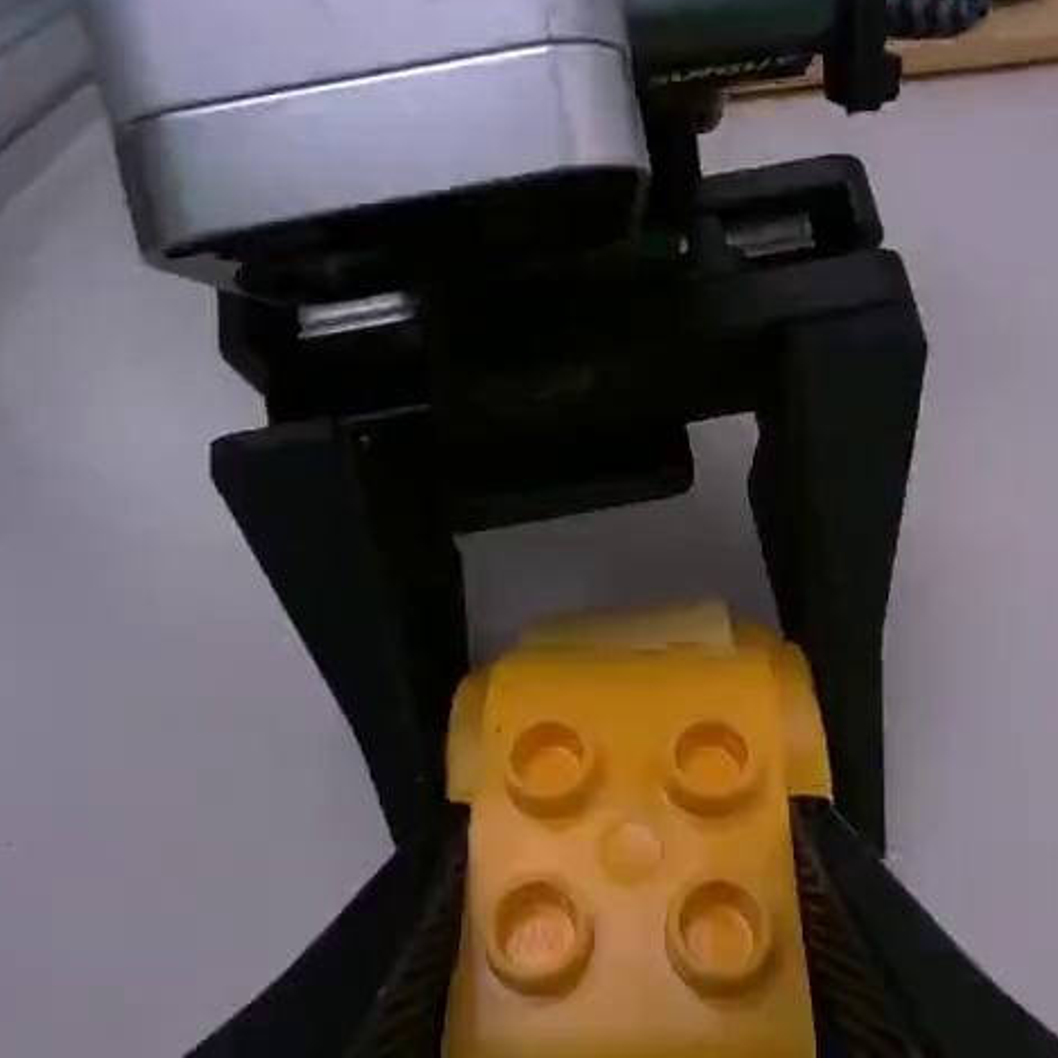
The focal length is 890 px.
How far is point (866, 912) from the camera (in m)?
0.07
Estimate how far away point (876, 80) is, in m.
0.10
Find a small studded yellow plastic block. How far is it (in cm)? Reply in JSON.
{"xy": [627, 769], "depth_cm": 8.9}
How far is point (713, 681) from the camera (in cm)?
9.6
